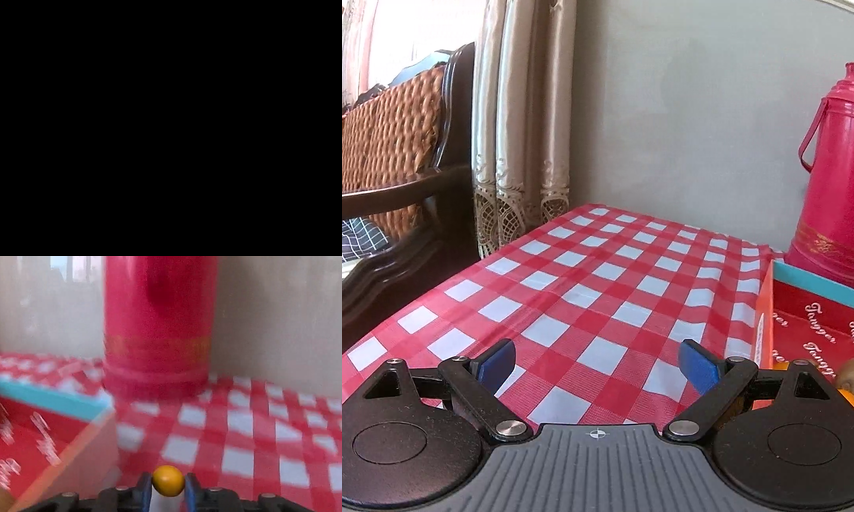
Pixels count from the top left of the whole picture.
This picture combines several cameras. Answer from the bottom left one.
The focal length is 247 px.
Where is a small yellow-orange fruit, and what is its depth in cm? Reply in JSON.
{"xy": [168, 480], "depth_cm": 12.5}
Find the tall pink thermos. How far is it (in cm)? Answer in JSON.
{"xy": [158, 296], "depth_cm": 23.2}
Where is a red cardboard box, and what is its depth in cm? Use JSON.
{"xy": [53, 401], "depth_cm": 20.5}
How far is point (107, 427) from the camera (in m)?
0.174
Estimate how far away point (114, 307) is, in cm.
26.2
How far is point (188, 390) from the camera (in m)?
0.309
